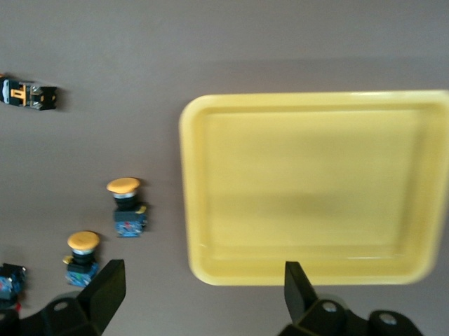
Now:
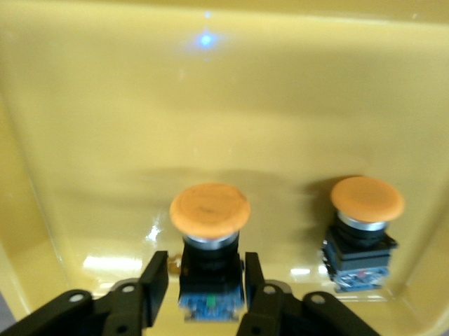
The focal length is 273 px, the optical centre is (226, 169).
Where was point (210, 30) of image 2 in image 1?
[293, 116]
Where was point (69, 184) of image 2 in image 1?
[225, 186]
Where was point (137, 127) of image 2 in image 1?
[260, 157]
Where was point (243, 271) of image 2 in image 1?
on the gripper
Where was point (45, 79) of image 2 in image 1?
[224, 139]
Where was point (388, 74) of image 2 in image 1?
[369, 127]
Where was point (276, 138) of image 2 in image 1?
[322, 158]
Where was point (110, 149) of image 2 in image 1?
[247, 168]
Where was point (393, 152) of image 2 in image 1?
[380, 162]
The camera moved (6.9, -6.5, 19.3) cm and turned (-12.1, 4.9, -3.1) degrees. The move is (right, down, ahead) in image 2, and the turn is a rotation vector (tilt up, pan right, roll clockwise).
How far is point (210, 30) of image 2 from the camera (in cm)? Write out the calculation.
Same point in image 1: (293, 116)
Lens distortion: small
With the camera's turn undone = (293, 116) rotated by (12.1, -4.9, 3.1) degrees = (277, 58)
Disparity in x = 277 - 210 = 67 px
Pixels from centre = 277 - 226 = 51 px
Depth = (focal length * move right - pixels from centre * move ahead) / disparity = (273 * 6.9 - 51 * 19.3) / 67 = (1883.7 - 984.3) / 67 = 899.4 / 67 = 13.4 cm
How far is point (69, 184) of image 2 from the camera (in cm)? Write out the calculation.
Same point in image 1: (225, 186)
Lens distortion: small
With the camera's turn undone = (225, 186) rotated by (12.1, -4.9, 3.1) degrees = (202, 127)
Disparity in x = 202 - 69 = 133 px
Pixels from centre = 202 - 226 = -24 px
Depth = (focal length * move right - pixels from centre * move ahead) / disparity = (273 * 6.9 - (-24) * 19.3) / 133 = (1883.7 - (-463.2)) / 133 = 2346.9 / 133 = 17.6 cm
